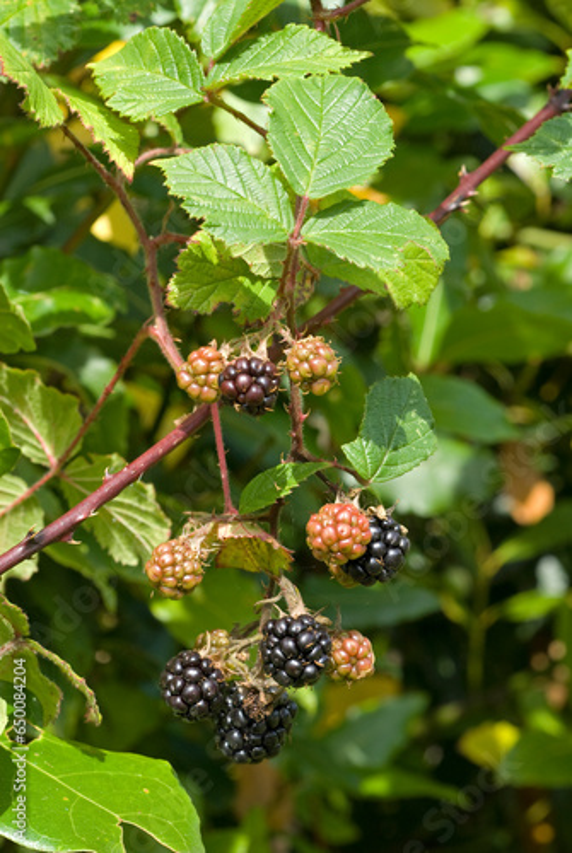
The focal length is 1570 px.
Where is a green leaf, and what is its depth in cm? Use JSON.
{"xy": [282, 57], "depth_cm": 35.7}
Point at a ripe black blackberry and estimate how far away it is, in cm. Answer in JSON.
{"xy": [253, 727], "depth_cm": 35.4}
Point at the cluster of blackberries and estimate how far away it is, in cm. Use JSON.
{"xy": [227, 708], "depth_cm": 35.8}
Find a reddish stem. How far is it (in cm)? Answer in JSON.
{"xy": [222, 461], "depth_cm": 35.6}
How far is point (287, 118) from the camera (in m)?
0.345
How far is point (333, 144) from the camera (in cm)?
34.7
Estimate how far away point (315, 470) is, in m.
0.345
